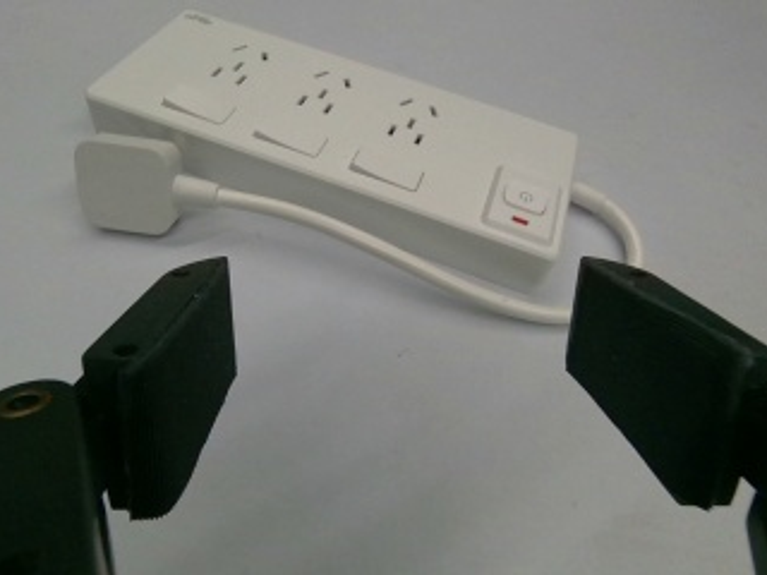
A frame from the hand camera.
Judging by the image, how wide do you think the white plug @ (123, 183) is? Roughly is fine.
4 cm
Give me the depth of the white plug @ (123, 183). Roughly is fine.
20 cm
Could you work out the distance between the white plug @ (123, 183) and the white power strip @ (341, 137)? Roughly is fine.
9 cm
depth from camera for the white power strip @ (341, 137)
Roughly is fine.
23 cm
